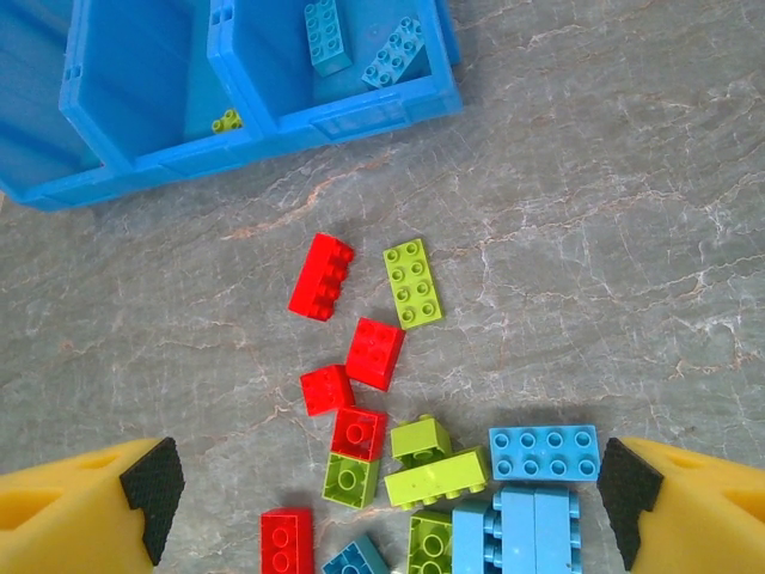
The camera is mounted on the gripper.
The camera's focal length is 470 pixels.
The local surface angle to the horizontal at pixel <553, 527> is 1°.
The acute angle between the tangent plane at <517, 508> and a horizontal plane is 1°.
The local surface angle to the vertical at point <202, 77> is 89°.
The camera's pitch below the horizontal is 65°.
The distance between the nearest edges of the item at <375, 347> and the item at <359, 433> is 1.6 centimeters.
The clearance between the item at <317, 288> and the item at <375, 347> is 2.9 centimeters.
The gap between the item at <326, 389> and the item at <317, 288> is 3.5 centimeters.
